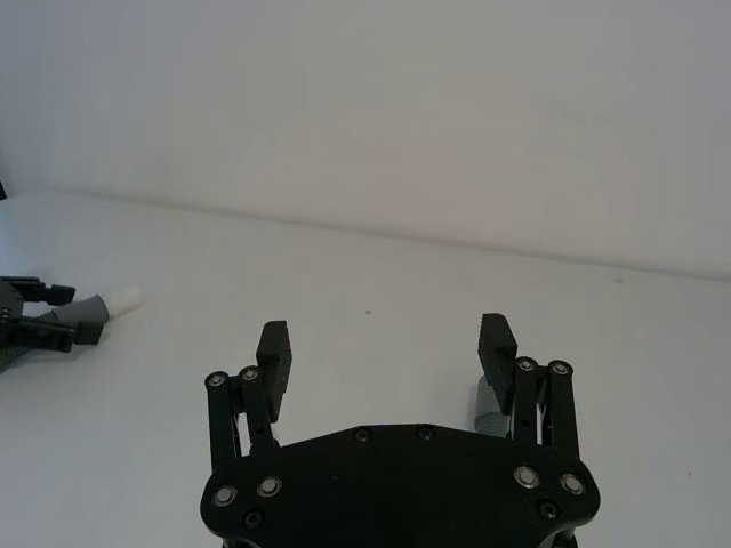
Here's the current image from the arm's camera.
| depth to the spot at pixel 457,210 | 19 inches |
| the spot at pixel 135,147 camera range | 24 inches |
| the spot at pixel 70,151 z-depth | 26 inches |
